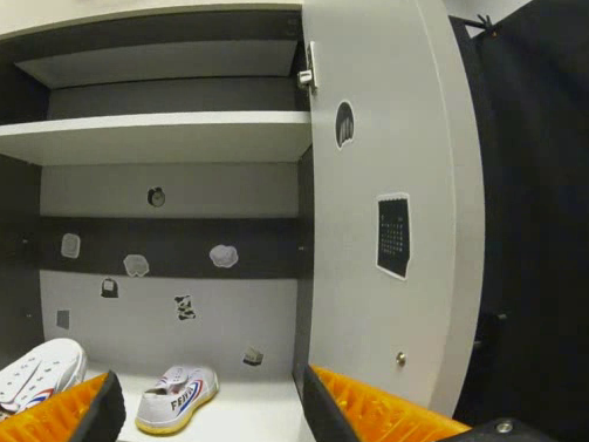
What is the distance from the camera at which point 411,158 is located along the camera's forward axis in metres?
0.168

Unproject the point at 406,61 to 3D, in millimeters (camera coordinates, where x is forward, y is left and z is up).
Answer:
(159, -58, 83)

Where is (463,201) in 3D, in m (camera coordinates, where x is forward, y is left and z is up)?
(0.133, -0.065, 0.008)

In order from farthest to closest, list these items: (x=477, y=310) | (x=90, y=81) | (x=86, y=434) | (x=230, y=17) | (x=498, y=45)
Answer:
(x=498, y=45)
(x=90, y=81)
(x=230, y=17)
(x=477, y=310)
(x=86, y=434)

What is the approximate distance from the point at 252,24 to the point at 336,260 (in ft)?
1.200

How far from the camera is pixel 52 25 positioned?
1.160ft

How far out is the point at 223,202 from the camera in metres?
0.665

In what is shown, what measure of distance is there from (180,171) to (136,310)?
0.313m

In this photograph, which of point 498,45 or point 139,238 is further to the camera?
point 498,45

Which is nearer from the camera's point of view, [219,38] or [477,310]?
[477,310]

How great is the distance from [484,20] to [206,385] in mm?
1374

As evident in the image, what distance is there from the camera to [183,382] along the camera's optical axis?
522mm

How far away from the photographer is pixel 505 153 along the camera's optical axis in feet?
3.031

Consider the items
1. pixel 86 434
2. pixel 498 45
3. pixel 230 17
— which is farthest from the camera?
pixel 498 45

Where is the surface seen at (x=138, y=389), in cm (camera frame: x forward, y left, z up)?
(54.5, 25.0, -34.0)

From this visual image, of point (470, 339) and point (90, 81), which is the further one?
point (90, 81)

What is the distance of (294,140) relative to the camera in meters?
0.491

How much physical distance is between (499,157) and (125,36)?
965 millimetres

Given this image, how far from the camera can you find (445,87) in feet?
0.438

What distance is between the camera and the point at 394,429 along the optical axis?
101 millimetres

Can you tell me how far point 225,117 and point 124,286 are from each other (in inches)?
17.28

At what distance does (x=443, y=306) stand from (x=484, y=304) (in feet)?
2.977

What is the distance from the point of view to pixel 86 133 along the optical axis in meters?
0.405
